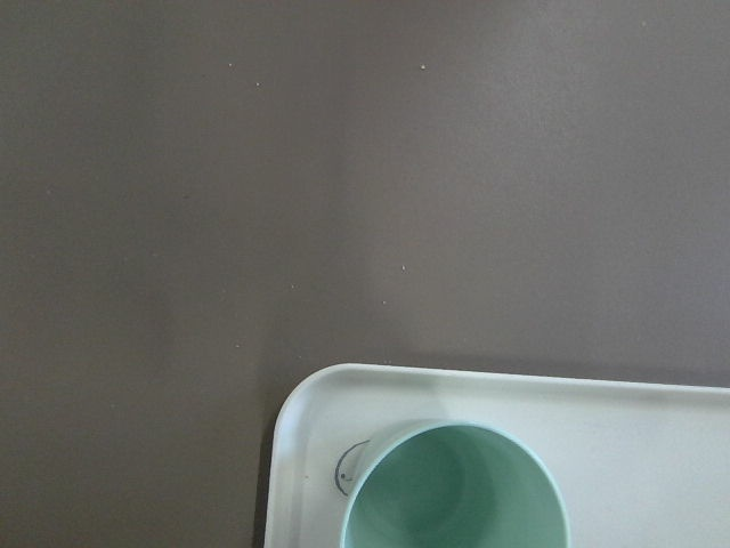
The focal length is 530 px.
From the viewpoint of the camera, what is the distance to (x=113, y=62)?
0.879 feet

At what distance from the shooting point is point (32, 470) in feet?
0.793

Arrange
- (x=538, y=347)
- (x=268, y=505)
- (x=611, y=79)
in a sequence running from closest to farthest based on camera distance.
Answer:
(x=268, y=505) → (x=538, y=347) → (x=611, y=79)

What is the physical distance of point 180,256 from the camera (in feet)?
0.849

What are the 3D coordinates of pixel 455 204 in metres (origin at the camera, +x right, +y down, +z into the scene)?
(0.046, -0.037, 0.273)

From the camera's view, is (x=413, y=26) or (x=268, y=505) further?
(x=413, y=26)

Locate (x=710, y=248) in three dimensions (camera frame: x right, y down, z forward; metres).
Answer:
(0.183, -0.015, 0.281)

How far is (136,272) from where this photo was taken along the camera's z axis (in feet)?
0.840

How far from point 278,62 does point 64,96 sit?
4.25 inches

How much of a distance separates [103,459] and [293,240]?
0.135m

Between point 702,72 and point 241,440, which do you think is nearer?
point 241,440

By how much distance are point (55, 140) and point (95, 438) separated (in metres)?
0.146

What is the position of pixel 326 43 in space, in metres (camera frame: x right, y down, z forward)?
(-0.020, -0.122, 0.278)

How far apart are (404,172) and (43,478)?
0.224 m

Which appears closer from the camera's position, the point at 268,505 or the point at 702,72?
the point at 268,505

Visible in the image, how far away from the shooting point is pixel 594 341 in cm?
27.0

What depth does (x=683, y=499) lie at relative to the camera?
26.2 cm

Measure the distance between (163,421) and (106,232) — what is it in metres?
0.095

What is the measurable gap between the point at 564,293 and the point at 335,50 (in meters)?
0.173

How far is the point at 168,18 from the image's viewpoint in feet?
0.895

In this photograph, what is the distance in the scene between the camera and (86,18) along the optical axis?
27.0 centimetres

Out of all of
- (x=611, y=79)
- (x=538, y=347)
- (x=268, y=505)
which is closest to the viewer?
(x=268, y=505)

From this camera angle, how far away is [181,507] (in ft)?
0.803
